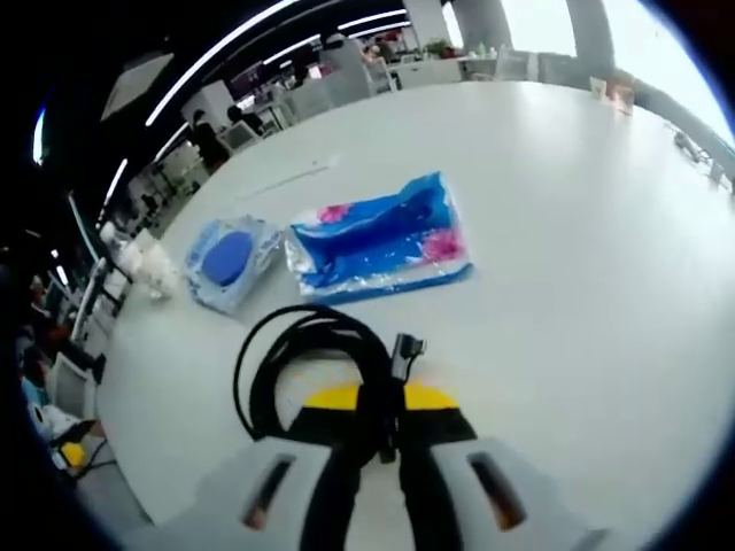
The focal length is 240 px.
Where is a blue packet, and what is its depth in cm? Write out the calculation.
Position in the image: (379, 239)
Opposite edges: (293, 274), (458, 222)
Span in the image = √((458 − 293)² + (274 − 222)²) = 173 px
Real span ≈ 13.5 cm
Depth = focal length × real span / span in the image = 240 × 13.5 / 173 = 18.7 cm
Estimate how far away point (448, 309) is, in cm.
14.7
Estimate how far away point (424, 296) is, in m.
0.158
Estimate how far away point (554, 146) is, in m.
0.226
